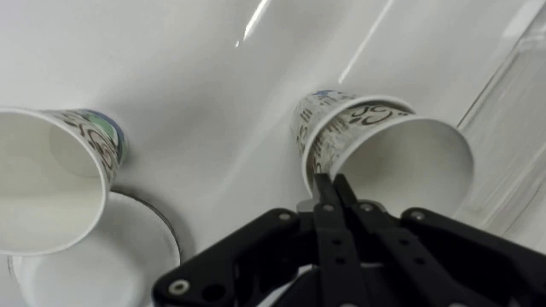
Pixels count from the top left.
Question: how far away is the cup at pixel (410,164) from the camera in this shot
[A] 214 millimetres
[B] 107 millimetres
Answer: [A]

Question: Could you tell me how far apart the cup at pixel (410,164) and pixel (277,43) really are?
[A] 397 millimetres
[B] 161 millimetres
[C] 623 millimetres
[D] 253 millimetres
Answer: [B]

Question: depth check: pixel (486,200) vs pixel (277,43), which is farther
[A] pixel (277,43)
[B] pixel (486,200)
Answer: [B]

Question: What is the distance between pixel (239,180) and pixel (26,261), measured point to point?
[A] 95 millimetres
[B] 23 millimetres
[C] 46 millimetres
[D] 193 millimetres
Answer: [D]

